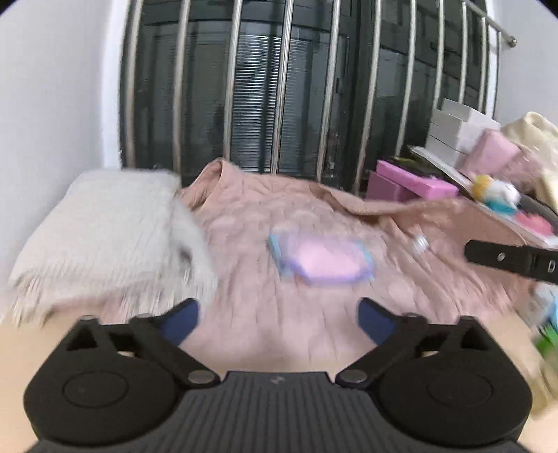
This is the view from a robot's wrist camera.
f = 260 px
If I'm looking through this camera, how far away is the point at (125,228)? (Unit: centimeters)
31.8 cm.

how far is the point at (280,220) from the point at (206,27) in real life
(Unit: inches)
22.6 in.

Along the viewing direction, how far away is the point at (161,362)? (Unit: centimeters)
6.3 cm.

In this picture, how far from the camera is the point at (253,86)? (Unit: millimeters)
630 mm.

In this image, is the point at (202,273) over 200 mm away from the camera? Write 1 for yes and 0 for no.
1

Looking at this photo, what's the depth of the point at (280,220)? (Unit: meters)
0.578 m.

